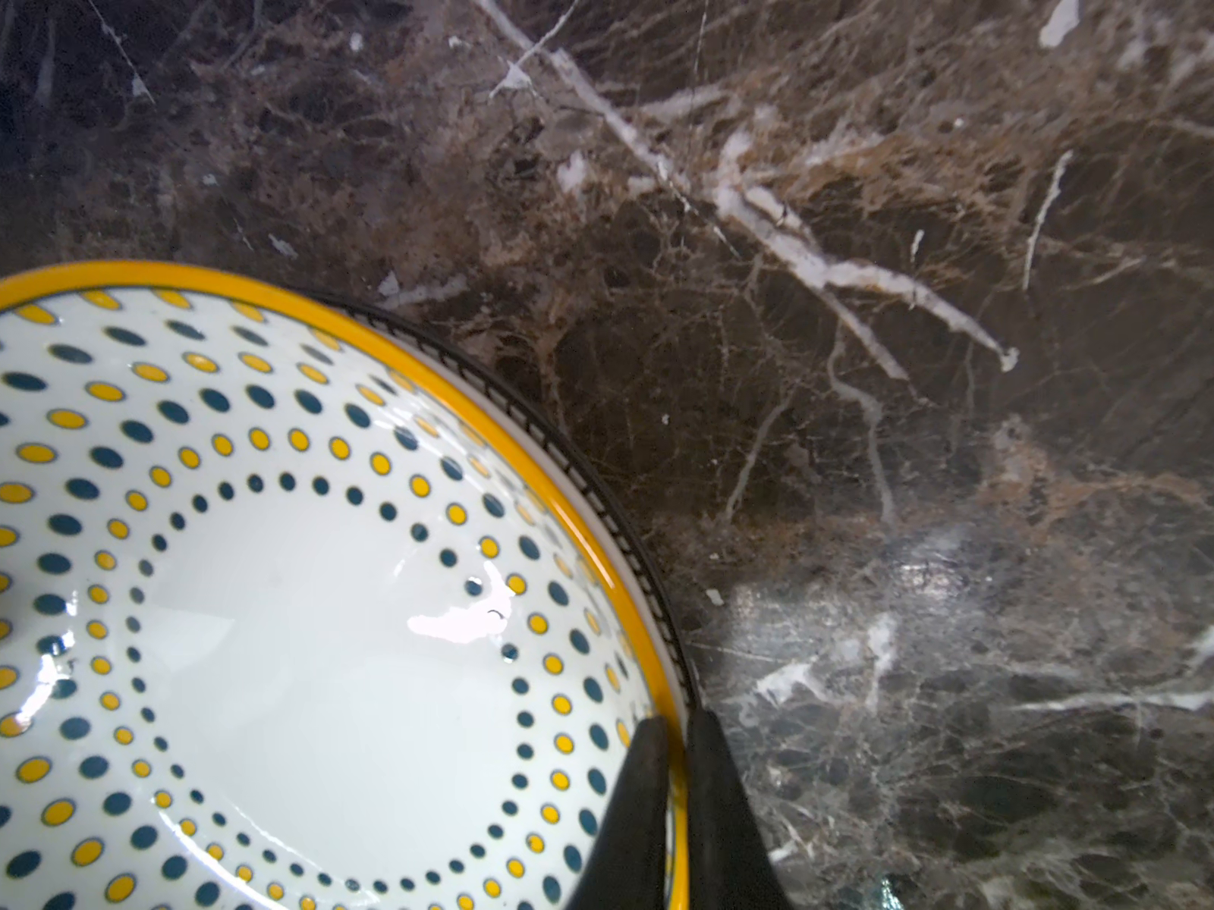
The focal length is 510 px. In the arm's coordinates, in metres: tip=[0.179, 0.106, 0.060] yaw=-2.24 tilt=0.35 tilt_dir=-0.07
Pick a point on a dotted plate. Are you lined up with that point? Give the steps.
Dotted plate: at (313, 687)
Where the gripper would land: (712, 604)
Error right in the image ≈ -0.107 m
Error up in the image ≈ -0.020 m
Image right, in the arm's axes = (cos(yaw), sin(yaw)) = (cos(-2.24), sin(-2.24)) = (-0.620, -0.784)
Image up, in the arm's axes = (-sin(yaw), cos(yaw)) = (0.784, -0.620)
Move = error right * image right + error up * image up = -0.107 * (-0.620, -0.784) + (-0.020) * (0.784, -0.620) = (0.051, 0.096) m
Target = tip + move = (0.179, 0.106) + (0.051, 0.096) = (0.230, 0.202) m
Length of the move = sqrt(0.051^2 + 0.096^2) = 0.109 m
Lined up (within 0.02 m)? 0.109 >= 0.02, so no
